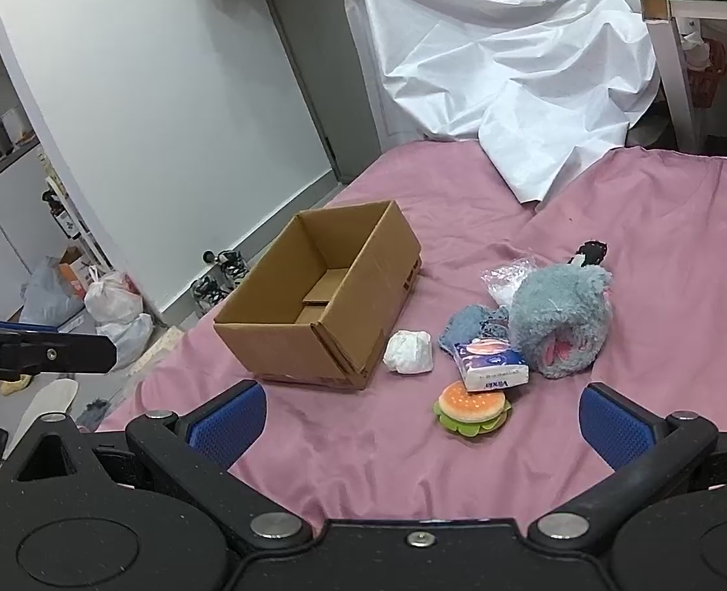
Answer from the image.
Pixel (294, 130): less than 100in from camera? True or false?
true
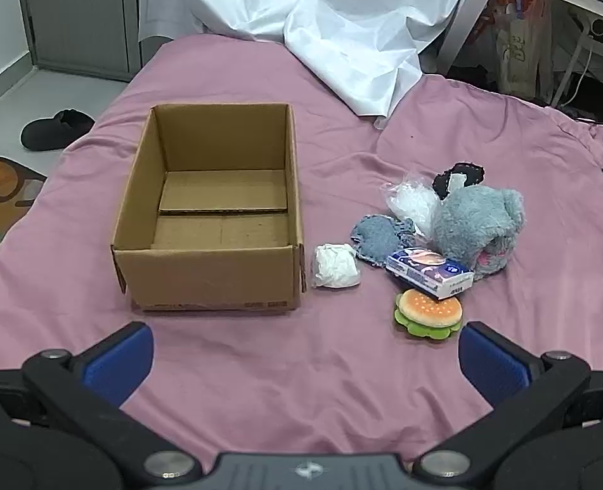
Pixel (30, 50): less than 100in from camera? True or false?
true
